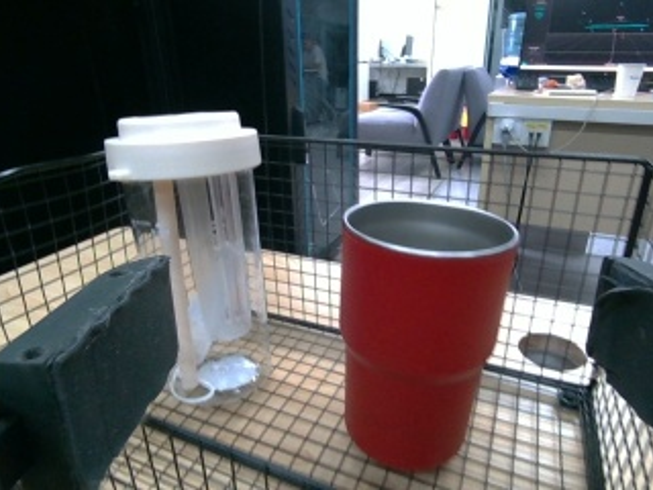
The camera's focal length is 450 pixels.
What is the distance between the camera and the red steel-lined tumbler near (427,331)? Use centimetres. Return JSON.
Answer:
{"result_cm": 19.2}
What is the distance between the camera and the monitors near (625,25)? Use centimetres. Return JSON.
Answer:
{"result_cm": 149.6}
What is the distance between the camera and the white lid near (184,143)? Use centimetres. Return JSON.
Answer:
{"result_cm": 22.3}
